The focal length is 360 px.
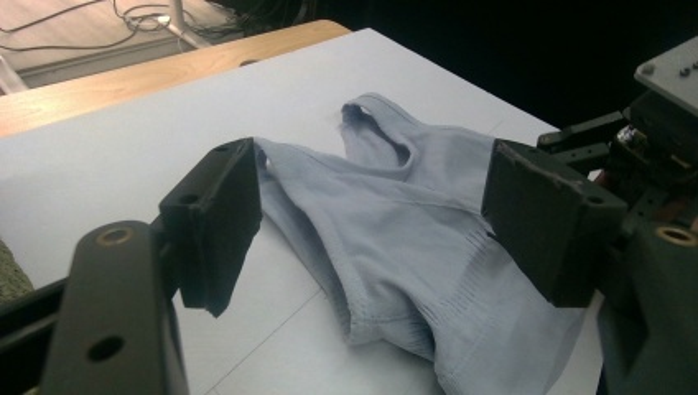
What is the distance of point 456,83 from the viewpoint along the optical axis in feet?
1.869

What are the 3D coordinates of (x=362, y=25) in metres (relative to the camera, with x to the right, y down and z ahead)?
(0.058, -0.709, 1.469)

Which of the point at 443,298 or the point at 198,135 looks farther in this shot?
the point at 198,135

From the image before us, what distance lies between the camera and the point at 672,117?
20.1cm

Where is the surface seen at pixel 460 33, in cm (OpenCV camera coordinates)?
(37.1, -54.8, 118.9)

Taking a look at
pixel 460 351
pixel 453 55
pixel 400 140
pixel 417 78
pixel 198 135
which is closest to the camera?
pixel 460 351

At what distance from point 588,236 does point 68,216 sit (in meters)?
0.337

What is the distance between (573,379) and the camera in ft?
0.888

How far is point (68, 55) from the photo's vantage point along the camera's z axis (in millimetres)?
1508

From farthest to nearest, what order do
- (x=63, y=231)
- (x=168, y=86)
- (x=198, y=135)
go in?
(x=168, y=86)
(x=198, y=135)
(x=63, y=231)

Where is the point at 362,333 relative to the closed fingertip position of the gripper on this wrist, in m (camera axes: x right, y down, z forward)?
(0.005, 0.097, 0.134)

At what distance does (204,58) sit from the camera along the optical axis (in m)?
0.514

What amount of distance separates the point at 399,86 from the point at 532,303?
35.4cm

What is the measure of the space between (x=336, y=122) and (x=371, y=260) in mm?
216

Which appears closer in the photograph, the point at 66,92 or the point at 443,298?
the point at 443,298

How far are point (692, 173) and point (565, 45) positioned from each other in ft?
3.091

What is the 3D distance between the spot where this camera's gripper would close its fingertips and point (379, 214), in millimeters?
199

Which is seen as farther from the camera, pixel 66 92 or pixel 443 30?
pixel 443 30

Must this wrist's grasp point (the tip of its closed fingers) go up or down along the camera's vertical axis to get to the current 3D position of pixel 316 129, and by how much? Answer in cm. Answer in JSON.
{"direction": "up", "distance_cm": 7.5}

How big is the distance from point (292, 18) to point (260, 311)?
5.719ft

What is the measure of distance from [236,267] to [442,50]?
133.4 cm

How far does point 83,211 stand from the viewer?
28.3 centimetres

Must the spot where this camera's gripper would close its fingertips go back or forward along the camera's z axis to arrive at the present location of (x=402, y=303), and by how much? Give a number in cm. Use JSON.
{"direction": "forward", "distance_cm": 15.0}

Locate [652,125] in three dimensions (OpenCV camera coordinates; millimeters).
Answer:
(184, -43, 214)

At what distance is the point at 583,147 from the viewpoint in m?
0.249

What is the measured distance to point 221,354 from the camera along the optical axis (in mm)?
232

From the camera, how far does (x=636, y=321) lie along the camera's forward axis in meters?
0.067
